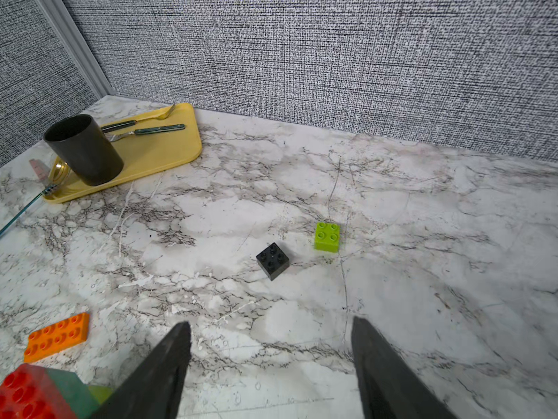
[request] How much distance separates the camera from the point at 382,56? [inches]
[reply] roughly 15.9 inches
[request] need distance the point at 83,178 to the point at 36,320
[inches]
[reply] roughly 9.3 inches
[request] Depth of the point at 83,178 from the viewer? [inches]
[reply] roughly 16.9 inches
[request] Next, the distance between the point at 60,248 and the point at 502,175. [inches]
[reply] roughly 28.3 inches
